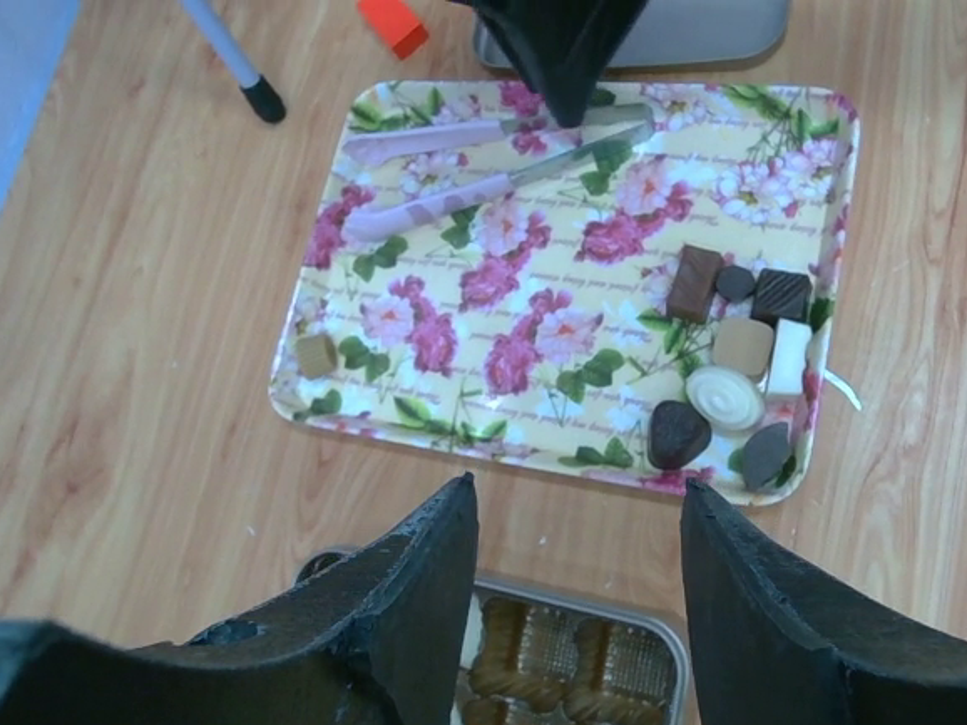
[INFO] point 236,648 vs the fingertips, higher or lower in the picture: Lower.
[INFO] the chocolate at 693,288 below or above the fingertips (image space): Above.
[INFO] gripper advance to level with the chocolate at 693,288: 7.5 inches.
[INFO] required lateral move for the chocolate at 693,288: Right.
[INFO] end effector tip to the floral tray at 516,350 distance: 9.6 inches.
